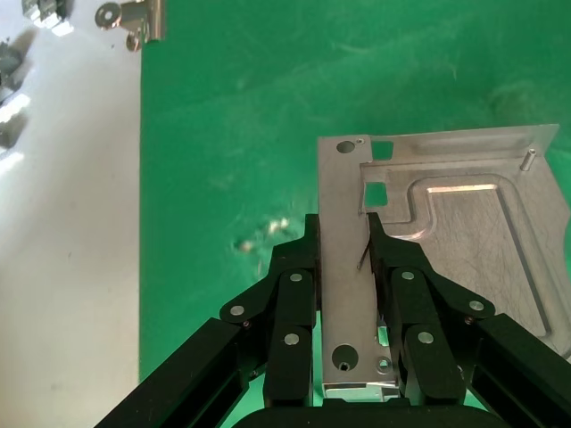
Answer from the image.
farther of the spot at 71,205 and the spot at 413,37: the spot at 71,205
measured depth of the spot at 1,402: 17.2 in
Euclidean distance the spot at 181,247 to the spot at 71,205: 10.9 in
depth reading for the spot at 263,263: 8.9 in
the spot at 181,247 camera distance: 9.9 in
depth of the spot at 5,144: 20.5 in
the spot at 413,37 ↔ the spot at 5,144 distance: 20.6 in
